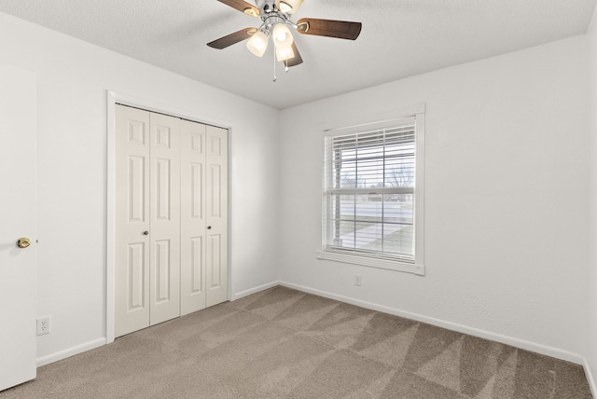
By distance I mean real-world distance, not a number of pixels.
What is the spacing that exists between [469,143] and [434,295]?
1.46 m

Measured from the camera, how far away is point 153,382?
6.61 ft

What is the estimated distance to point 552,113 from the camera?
236 cm

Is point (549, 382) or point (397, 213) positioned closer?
point (549, 382)

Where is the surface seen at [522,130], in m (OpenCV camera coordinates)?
(1.83, -0.57, 2.48)

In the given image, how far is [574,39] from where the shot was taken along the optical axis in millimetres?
2281

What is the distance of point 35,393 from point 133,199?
1.49 metres

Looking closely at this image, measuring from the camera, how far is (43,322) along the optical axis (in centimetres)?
219

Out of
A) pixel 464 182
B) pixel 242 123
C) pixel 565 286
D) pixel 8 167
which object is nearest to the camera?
pixel 8 167

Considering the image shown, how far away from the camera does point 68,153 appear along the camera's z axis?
232cm

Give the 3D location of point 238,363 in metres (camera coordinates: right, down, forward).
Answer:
(-0.45, 1.21, 2.26)

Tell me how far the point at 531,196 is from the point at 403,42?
62.9 inches

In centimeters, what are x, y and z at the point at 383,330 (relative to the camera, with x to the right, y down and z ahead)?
(79, 121, 281)

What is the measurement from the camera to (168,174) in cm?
300

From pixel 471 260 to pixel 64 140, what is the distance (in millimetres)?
3489

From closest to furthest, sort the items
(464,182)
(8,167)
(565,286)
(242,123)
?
1. (8,167)
2. (565,286)
3. (464,182)
4. (242,123)

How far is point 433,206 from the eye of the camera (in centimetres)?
295

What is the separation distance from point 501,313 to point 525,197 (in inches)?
39.2

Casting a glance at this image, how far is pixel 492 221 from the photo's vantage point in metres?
2.62

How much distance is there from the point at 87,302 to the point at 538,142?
12.5 ft

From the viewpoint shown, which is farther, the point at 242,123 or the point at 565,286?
the point at 242,123

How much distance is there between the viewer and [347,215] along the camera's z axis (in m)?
3.64

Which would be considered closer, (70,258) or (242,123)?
(70,258)
